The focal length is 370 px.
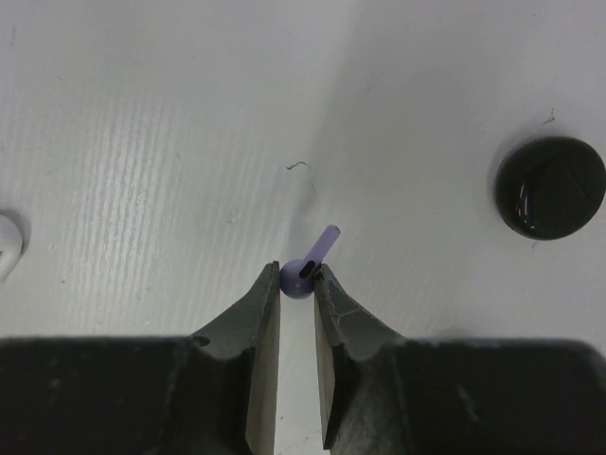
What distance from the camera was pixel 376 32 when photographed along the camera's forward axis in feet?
0.517

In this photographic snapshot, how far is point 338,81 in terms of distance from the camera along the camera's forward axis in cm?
16.1

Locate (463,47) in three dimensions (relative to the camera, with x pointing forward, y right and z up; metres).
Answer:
(0.163, 0.072, 0.081)

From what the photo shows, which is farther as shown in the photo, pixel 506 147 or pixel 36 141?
pixel 506 147

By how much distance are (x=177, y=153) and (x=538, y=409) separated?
157 mm

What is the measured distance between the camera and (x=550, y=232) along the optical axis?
17.2 centimetres

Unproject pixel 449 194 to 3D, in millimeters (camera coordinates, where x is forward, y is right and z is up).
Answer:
(180, 72, 17)

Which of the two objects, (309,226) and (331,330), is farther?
(309,226)

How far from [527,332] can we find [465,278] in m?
0.055

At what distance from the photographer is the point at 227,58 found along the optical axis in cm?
15.3

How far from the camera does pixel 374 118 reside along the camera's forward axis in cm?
16.7

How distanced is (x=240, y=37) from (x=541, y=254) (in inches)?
7.23

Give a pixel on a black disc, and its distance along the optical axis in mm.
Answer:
(550, 186), 166 mm

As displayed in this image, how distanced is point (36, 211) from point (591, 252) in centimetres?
27.6

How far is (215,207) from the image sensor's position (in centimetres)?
16.8

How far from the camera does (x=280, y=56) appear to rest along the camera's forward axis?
155mm

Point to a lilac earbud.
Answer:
(295, 284)

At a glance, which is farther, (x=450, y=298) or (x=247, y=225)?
(x=450, y=298)

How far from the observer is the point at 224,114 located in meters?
0.159
